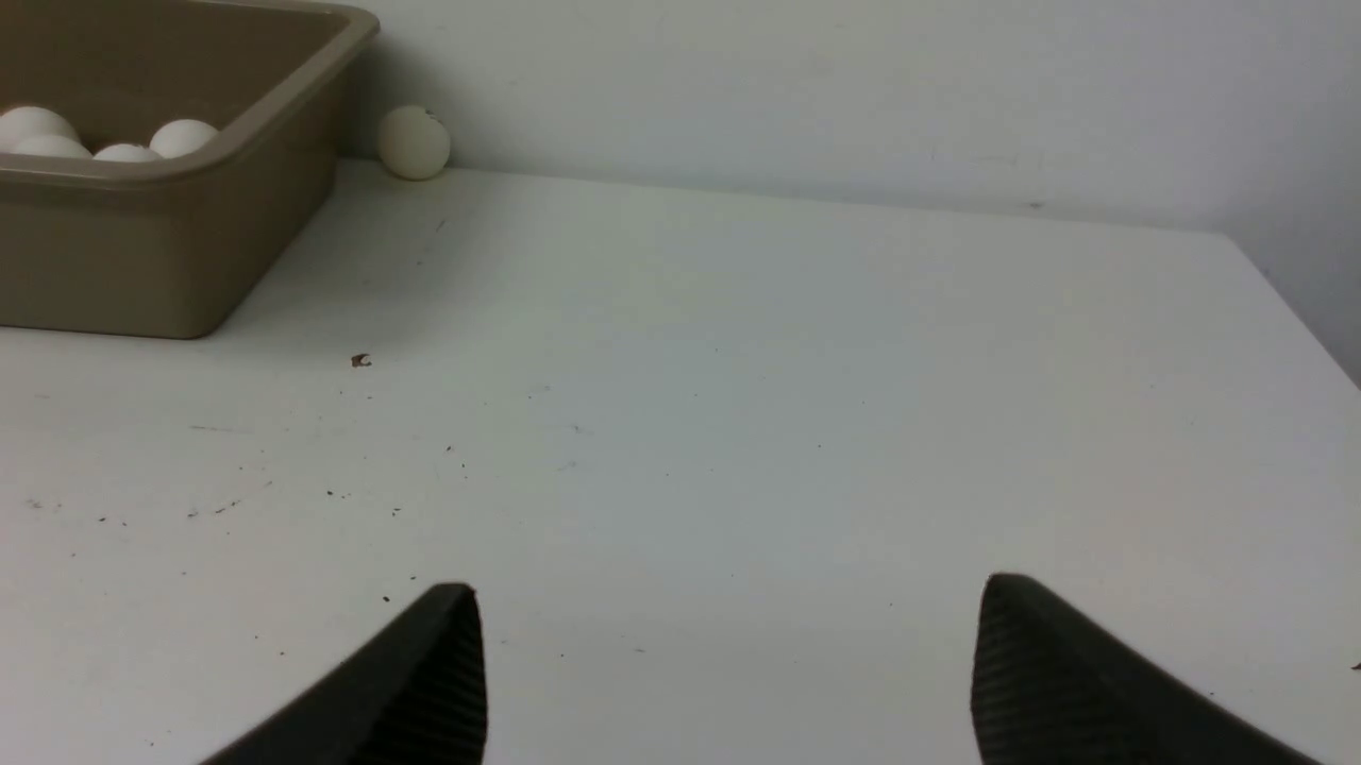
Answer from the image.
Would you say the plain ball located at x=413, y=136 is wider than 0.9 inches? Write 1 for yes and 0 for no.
1

